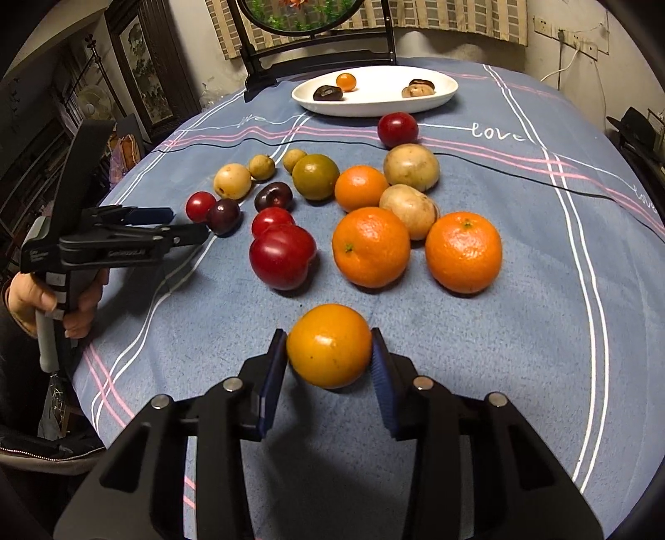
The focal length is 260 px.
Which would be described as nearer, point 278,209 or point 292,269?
point 292,269

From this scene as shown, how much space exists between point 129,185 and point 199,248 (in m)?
0.334

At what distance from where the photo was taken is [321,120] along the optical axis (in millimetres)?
300

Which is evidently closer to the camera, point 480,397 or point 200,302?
point 480,397

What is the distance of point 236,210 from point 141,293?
11.6cm

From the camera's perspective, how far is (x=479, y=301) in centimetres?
12.7

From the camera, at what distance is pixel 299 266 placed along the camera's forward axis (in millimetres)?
140

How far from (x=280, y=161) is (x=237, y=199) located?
67 millimetres

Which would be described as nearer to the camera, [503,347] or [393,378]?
[393,378]

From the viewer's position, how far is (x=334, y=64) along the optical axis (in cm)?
43.5

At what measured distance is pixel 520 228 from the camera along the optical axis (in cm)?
14.8

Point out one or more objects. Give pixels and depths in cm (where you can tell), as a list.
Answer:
- yellow-orange fruit (328,346): 9.8 cm
- white plate (444,89)
- red plum (282,257): 13.7 cm

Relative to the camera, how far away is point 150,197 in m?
0.297

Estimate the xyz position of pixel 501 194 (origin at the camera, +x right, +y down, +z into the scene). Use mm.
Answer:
(143, -64, 169)

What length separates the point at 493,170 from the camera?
187 millimetres

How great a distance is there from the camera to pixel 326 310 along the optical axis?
11.0cm

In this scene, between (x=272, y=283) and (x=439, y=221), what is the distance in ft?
0.334

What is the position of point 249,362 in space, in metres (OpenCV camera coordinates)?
(-0.031, 0.035, 0.092)
